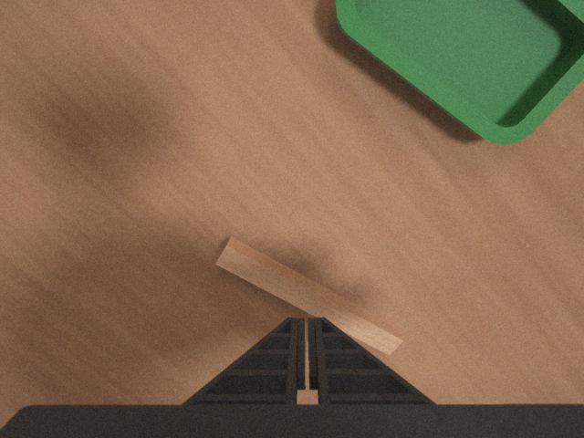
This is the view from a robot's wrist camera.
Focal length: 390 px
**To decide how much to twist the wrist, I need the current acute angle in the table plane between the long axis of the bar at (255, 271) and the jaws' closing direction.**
Approx. 32 deg.

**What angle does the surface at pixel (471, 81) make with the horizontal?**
Approx. 0 deg.

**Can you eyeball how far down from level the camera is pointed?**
Approx. 66 deg.

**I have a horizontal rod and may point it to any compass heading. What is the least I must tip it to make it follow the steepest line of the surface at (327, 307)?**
Approx. 0 deg.

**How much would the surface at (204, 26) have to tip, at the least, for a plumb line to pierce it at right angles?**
Approx. 0 deg.

